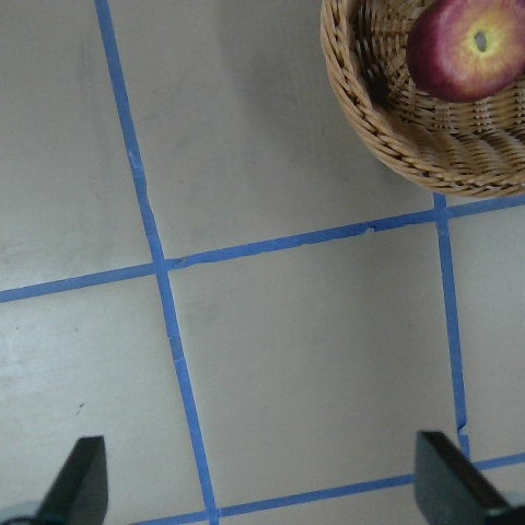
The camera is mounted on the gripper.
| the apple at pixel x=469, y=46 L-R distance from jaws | 14.6 cm right |
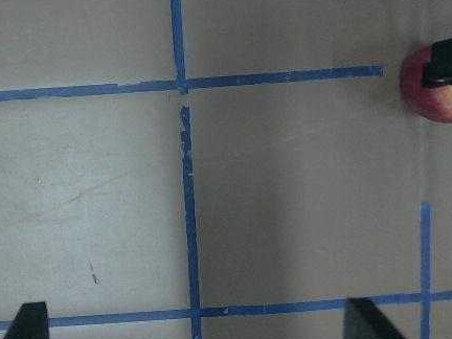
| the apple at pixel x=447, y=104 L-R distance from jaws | 23.8 cm right |
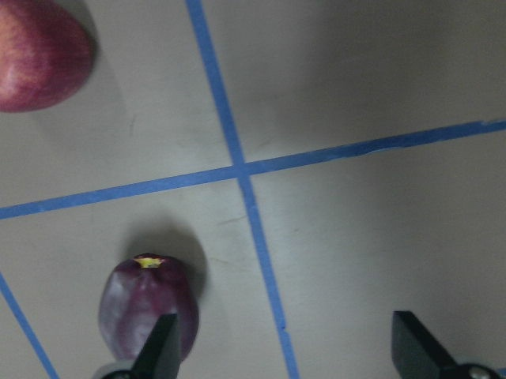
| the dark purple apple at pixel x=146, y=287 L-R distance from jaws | 9.2 cm left |
